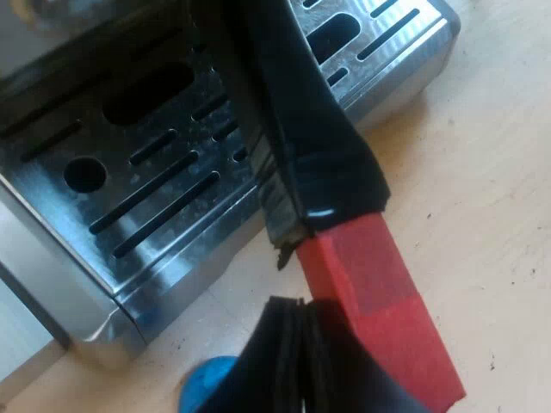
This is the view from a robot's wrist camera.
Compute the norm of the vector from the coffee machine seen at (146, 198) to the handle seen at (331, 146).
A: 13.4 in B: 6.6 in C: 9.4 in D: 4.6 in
B
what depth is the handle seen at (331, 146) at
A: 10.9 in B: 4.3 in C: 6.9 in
B
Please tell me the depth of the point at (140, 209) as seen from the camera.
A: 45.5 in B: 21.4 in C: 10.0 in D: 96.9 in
C
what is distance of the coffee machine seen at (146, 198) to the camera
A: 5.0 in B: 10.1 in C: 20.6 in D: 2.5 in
B
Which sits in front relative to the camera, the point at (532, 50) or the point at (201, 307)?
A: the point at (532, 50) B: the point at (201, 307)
B
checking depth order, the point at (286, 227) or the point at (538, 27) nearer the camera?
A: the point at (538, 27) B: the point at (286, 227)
B
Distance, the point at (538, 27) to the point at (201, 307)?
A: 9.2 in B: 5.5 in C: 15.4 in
C
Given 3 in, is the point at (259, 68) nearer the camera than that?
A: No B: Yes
A
